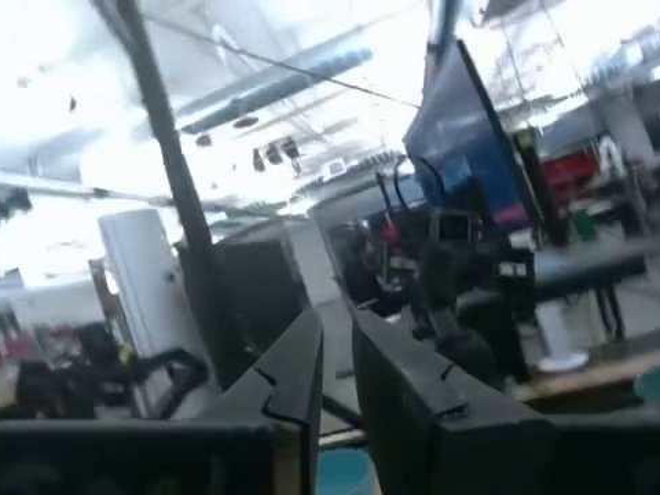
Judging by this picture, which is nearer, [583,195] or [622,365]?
[622,365]

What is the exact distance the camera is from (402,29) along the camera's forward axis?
3.88 meters

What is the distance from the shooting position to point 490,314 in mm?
1052

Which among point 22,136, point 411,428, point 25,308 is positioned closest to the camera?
point 411,428

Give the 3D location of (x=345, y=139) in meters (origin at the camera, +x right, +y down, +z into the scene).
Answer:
(0.152, -1.102, 4.608)

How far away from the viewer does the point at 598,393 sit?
720mm

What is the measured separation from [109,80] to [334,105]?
2115 mm

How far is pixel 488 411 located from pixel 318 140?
15.293ft

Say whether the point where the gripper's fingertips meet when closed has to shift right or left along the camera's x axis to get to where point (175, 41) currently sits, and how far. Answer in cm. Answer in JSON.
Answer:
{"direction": "left", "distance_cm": 117.2}

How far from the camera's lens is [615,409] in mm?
670

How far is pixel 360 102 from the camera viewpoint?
4.51 m

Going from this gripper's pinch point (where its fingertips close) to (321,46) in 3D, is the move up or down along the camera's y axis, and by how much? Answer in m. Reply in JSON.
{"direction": "up", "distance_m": 1.742}

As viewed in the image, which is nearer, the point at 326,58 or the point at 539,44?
the point at 326,58

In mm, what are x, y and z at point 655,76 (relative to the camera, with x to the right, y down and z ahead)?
(3203, -1694, 4681)

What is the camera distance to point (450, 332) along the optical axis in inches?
28.56

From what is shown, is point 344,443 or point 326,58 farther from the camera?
point 326,58

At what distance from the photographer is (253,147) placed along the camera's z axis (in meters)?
4.48

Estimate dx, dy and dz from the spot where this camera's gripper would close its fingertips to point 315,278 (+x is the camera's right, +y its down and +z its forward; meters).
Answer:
(-0.162, 0.306, 4.610)

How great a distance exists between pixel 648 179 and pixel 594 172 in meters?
0.47

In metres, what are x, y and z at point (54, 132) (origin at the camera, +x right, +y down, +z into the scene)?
(-2.306, -0.963, 3.545)

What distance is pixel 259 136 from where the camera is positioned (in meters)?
4.48

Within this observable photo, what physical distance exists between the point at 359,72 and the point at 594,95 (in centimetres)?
261.9

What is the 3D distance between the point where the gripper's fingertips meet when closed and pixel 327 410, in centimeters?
68.3

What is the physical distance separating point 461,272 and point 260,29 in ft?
11.49

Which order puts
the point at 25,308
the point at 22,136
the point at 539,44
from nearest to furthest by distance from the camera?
the point at 22,136
the point at 25,308
the point at 539,44

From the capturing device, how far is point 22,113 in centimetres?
322.0

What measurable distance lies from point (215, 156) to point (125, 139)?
2.790 feet
